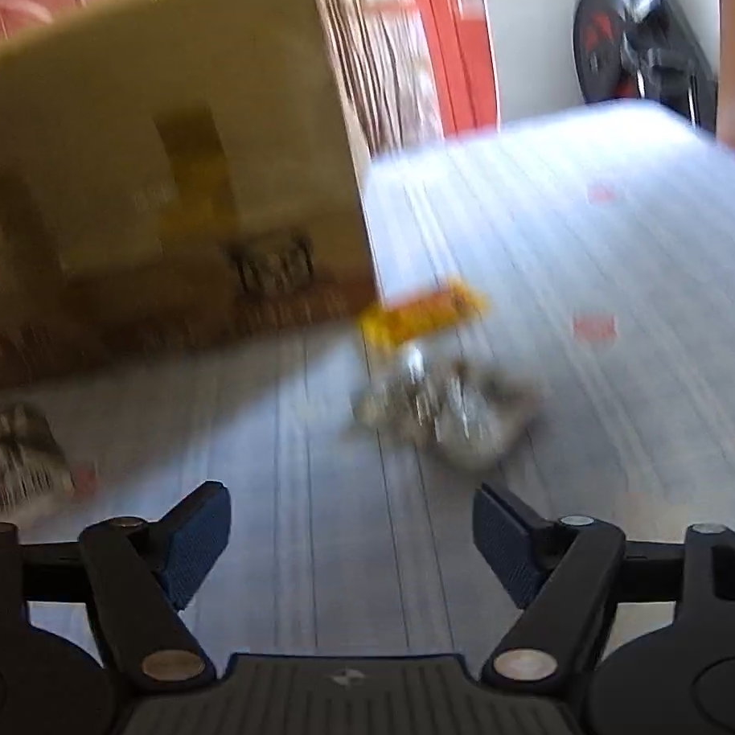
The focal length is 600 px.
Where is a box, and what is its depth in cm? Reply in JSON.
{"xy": [141, 174], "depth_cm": 28.3}
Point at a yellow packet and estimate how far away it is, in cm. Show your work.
Location: (391, 323)
Opposite edges: (363, 333), (477, 295)
Size in pixels = sqrt((477 - 363)^2 + (333 - 295)^2) = 120 px
Actual size ≈ 7.0 cm
Depth = focal length * actual size / size in pixels = 600 * 7.0 / 120 = 35.0 cm
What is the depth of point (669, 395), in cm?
25.8
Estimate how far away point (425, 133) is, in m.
0.752
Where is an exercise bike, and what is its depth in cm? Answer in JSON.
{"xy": [636, 44], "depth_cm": 85.4}
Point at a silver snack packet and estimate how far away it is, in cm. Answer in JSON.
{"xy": [466, 411], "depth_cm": 26.7}
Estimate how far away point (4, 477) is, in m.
0.301
